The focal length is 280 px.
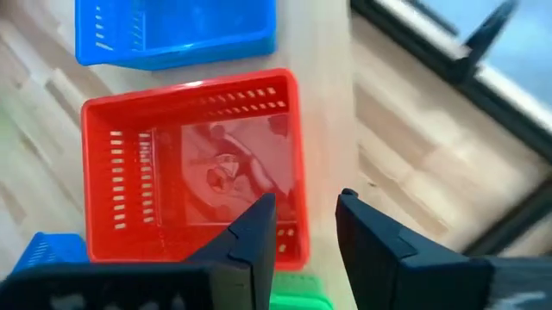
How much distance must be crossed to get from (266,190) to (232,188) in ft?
0.101

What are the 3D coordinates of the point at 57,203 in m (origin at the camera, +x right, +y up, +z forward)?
(-0.382, -0.082, 0.471)

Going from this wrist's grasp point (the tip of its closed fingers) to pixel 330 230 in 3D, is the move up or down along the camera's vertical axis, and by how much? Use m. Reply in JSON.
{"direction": "down", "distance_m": 0.039}

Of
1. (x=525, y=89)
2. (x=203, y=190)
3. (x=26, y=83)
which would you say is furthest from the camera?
(x=26, y=83)

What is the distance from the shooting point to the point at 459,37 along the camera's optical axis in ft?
1.070

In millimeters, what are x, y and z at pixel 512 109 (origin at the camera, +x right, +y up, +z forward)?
(252, 50, 301)

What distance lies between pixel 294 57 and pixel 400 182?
0.209m

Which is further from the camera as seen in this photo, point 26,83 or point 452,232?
point 26,83

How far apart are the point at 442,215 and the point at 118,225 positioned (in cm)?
33.5

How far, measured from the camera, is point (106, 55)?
0.706 feet

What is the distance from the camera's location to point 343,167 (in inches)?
8.38

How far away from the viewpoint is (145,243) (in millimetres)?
233

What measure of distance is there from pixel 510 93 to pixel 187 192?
354 mm

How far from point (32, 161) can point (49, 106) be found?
103 millimetres

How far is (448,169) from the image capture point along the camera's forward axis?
326 mm

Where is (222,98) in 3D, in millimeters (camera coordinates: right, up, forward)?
(-41, 40, 195)

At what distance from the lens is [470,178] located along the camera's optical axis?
1.050 feet

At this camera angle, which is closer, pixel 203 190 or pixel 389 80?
pixel 203 190

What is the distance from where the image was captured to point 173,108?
0.210 metres

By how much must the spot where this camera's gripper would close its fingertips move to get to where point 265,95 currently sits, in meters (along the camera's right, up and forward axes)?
(-0.022, 0.060, 0.082)

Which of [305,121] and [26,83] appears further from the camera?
[26,83]

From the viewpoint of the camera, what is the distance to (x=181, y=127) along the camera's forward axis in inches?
9.77

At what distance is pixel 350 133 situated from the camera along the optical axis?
0.212 metres

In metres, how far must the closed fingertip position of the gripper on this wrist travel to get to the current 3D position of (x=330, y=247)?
0.119

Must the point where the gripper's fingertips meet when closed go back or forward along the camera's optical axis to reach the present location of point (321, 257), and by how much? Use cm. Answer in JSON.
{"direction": "forward", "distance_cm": 10.5}

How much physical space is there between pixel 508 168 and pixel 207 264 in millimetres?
382

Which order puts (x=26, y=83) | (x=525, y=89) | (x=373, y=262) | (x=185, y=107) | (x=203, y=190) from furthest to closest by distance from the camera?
(x=26, y=83) > (x=525, y=89) > (x=203, y=190) > (x=185, y=107) > (x=373, y=262)
